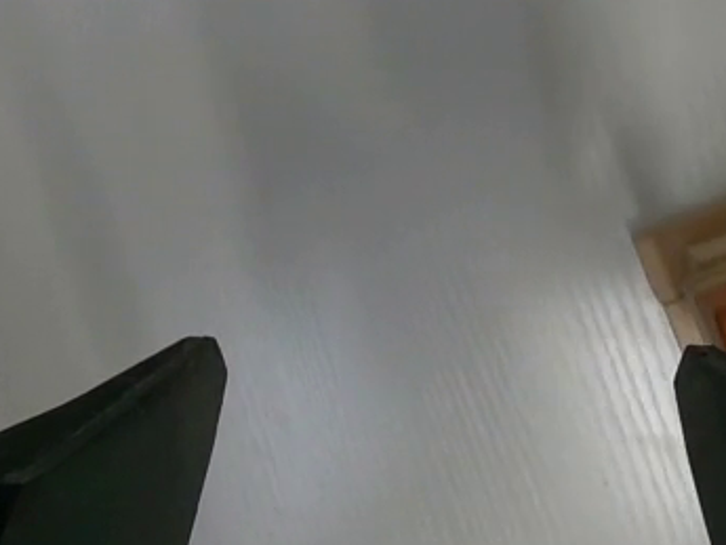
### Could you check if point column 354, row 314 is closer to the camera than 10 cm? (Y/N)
N

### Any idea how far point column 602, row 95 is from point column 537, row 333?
8.9 cm

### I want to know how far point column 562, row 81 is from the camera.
28.5 cm

